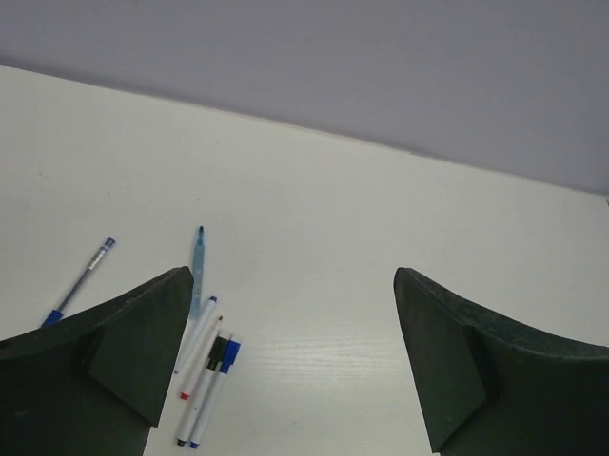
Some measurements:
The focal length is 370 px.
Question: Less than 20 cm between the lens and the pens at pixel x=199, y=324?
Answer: no

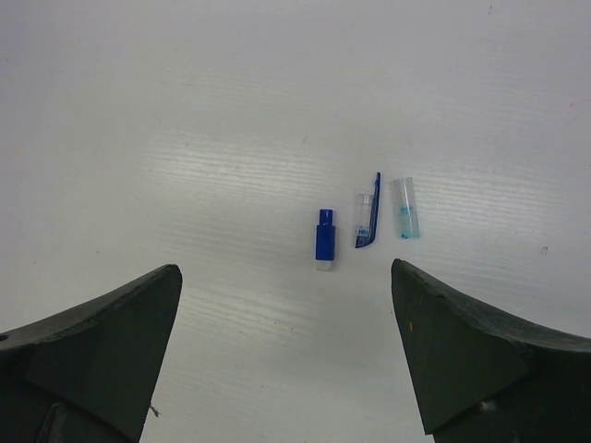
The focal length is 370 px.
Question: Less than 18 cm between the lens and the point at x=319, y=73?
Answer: no

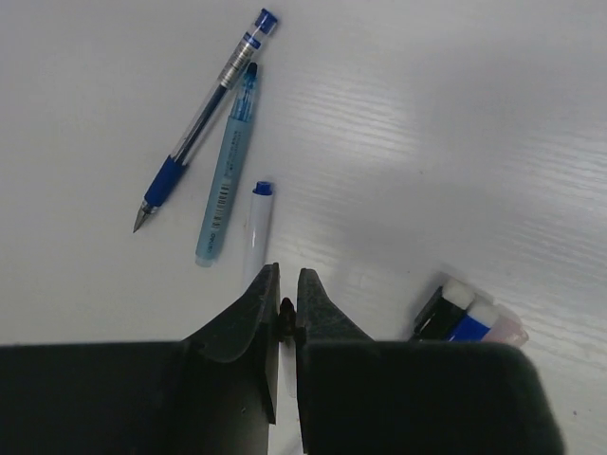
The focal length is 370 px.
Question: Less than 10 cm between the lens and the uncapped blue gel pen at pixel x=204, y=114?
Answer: no

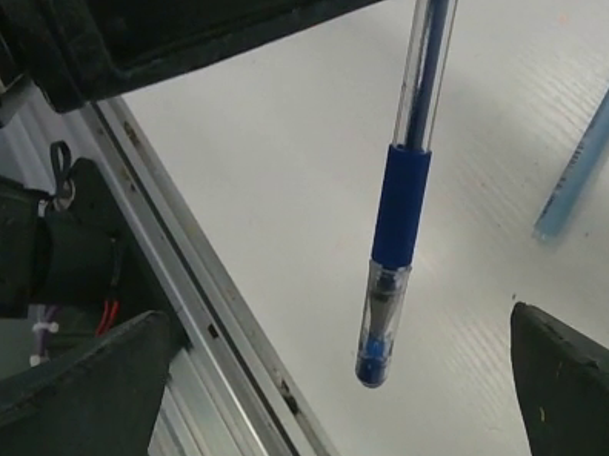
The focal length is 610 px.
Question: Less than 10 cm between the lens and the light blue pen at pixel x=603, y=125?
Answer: no

